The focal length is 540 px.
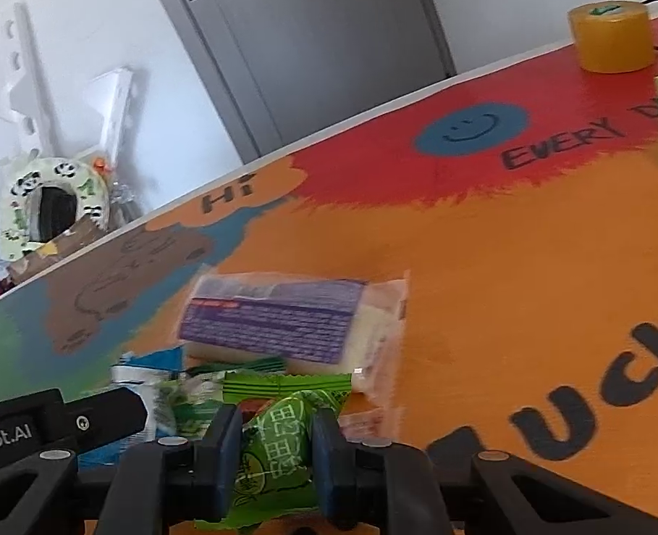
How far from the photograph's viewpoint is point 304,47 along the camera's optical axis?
5.806ft

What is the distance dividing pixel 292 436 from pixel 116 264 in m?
0.374

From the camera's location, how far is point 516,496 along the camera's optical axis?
76mm

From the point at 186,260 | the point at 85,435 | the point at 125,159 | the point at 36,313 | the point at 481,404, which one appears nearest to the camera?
the point at 85,435

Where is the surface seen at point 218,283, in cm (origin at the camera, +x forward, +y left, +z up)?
(28.2, 5.8, -0.8)

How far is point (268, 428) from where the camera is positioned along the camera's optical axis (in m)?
0.125

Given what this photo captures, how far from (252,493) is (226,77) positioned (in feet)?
5.947

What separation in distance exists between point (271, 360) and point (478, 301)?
10.1cm

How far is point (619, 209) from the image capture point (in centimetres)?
26.5

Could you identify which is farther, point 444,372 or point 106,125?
point 106,125

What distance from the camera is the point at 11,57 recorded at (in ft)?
4.950

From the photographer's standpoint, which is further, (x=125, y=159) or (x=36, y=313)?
(x=125, y=159)

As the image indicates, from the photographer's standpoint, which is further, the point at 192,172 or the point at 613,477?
the point at 192,172

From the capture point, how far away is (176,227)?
1.517ft

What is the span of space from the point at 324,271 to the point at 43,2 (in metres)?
1.737

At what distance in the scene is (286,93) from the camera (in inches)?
72.29

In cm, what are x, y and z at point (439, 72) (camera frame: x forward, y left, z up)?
(190.7, -42.2, 72.3)

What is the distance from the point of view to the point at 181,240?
43.3 centimetres

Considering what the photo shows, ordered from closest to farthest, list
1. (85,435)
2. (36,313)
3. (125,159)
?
(85,435)
(36,313)
(125,159)

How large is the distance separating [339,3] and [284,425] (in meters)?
1.851

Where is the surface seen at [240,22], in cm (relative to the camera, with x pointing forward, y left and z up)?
(167.9, 28.1, 82.6)

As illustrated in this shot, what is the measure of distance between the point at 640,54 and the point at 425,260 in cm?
30.0

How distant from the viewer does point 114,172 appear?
5.237ft
